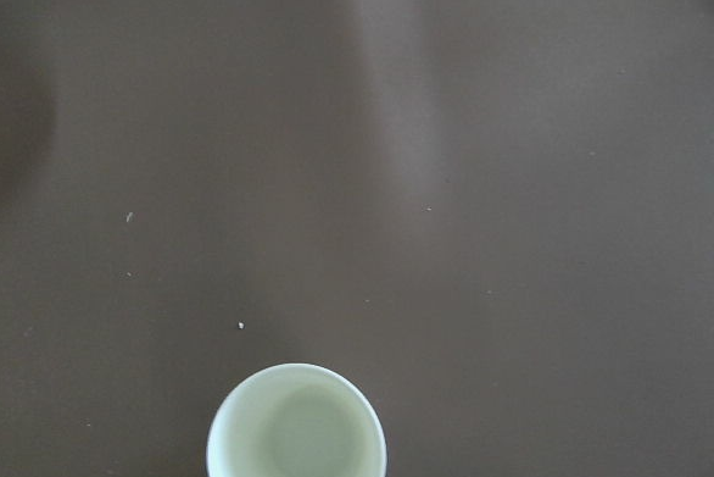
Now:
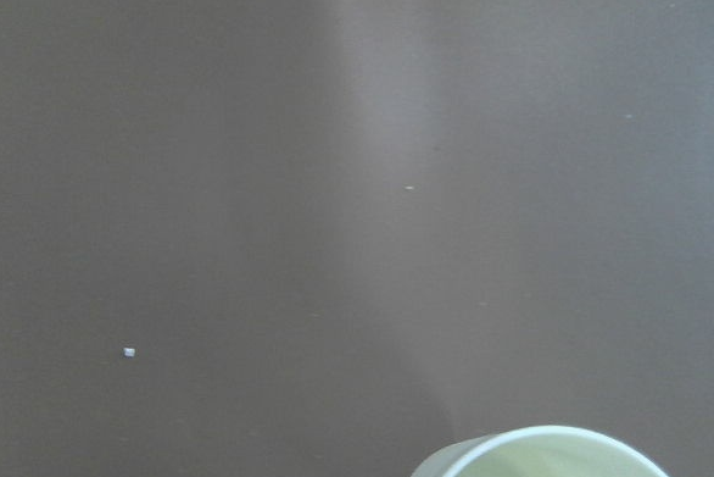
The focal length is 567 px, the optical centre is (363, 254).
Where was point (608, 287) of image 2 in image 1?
[530, 283]
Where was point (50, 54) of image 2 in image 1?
[143, 124]
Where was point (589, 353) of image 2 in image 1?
[514, 329]
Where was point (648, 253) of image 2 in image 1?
[561, 259]
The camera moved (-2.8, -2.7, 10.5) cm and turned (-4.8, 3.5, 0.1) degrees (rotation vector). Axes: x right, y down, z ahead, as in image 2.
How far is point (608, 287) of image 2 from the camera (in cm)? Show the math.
Same point in image 1: (530, 283)
Lens distortion: small
Without the rotation = (530, 283) rotated by (4.8, -3.5, -0.1) degrees = (493, 235)
Disparity in x = 493 - 608 = -115 px
Pixels from centre = 493 - 363 = 130 px
Depth = (focal length · move right - pixels from centre · move ahead) / disparity = (567 · (-2.8) - 130 · 10.5) / (-115) = (-1587.6 - 1365) / (-115) = -2952.6 / (-115) = 25.7 cm
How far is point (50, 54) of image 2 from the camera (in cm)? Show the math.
Same point in image 1: (143, 124)
Lens distortion: small
Without the rotation = (143, 124) rotated by (4.8, -3.5, -0.1) degrees = (96, 69)
Disparity in x = 96 - 50 = 46 px
Pixels from centre = 96 - 363 = -267 px
Depth = (focal length · move right - pixels from centre · move ahead) / disparity = (567 · (-2.8) - (-267) · 10.5) / 46 = (-1587.6 - (-2803.5)) / 46 = 1215.9 / 46 = 26.4 cm
